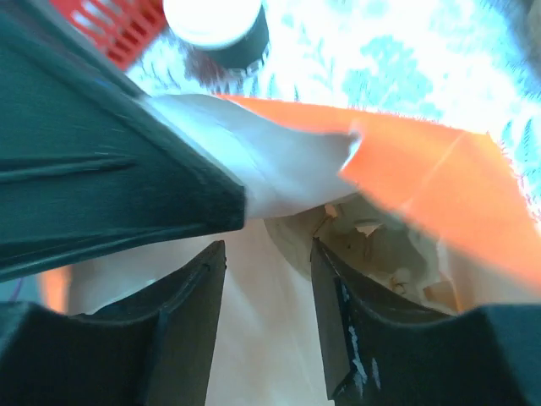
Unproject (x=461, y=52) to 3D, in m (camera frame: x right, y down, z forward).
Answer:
(0.196, -0.159, 0.338)

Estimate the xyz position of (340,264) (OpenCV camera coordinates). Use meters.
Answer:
(0.024, 0.020, 0.113)

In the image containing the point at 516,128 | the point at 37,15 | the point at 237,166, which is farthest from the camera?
the point at 516,128

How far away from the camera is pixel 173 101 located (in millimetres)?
82

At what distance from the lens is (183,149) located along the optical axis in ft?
0.28

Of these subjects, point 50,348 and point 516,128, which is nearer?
point 50,348

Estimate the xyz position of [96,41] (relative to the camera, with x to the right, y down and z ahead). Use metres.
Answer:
(-0.188, -0.178, 0.355)

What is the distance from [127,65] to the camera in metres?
0.41

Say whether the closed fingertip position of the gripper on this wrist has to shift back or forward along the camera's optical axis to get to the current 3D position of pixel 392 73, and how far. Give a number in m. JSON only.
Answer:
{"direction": "forward", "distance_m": 0.203}

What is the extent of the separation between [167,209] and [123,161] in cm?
1.7

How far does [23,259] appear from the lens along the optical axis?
0.255 feet

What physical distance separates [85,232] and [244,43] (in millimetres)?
280

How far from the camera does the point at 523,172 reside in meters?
0.32

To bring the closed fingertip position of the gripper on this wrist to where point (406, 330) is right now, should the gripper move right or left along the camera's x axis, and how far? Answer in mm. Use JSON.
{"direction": "right", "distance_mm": 20}

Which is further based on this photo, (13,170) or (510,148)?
(510,148)

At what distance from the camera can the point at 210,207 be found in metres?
0.09

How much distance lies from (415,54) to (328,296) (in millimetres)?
334

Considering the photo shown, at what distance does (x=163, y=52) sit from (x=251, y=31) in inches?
6.67

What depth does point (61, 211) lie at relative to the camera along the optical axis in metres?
0.08

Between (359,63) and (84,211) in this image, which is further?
(359,63)

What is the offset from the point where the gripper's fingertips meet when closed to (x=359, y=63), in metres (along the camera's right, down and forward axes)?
(0.098, -0.176, 0.212)

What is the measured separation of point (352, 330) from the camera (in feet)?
0.25

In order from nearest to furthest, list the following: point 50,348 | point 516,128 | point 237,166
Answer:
point 50,348, point 237,166, point 516,128

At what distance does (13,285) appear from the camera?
0.44m

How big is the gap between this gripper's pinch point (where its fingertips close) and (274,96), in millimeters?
273

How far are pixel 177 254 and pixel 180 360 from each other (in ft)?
1.10

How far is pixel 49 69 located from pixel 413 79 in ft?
1.17
